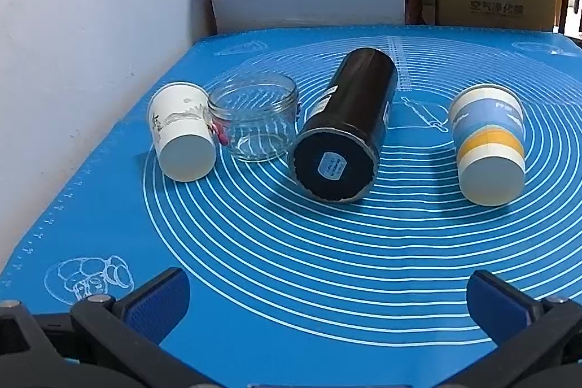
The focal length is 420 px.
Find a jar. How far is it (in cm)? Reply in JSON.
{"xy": [252, 108], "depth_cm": 38.2}
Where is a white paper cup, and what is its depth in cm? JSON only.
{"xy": [176, 110], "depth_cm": 36.4}
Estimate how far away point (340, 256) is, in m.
0.290
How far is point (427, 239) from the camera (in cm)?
29.7
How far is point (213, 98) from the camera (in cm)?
39.3
